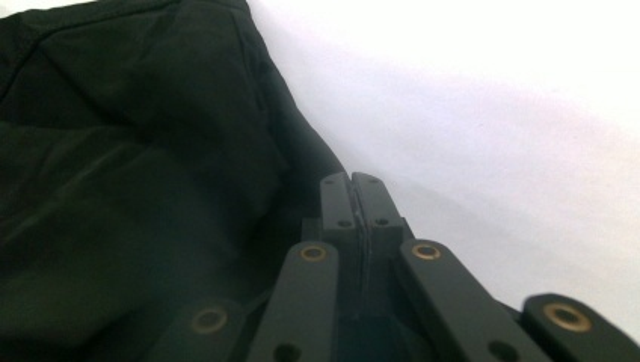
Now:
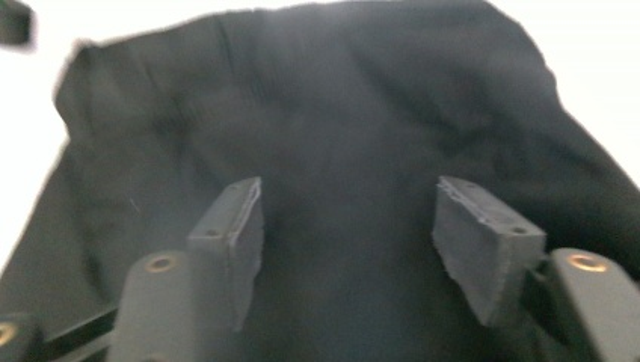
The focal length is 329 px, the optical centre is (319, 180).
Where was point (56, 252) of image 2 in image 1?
out of view
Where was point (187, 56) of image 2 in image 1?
out of view
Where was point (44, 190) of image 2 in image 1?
out of view
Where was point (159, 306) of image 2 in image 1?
on the gripper
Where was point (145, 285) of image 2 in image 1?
on the gripper
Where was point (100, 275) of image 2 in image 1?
out of view
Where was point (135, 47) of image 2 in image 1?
out of view
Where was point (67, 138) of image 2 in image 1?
out of view
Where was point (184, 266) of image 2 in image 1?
on the gripper
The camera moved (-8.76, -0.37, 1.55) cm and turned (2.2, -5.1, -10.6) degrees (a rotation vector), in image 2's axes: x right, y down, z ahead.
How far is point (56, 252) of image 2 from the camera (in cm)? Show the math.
Same point in image 1: out of view, so can't triangulate
Estimated depth ≈ 13.2 cm
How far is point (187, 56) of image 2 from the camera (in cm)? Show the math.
Same point in image 1: out of view, so can't triangulate
Estimated depth ≈ 17.1 cm
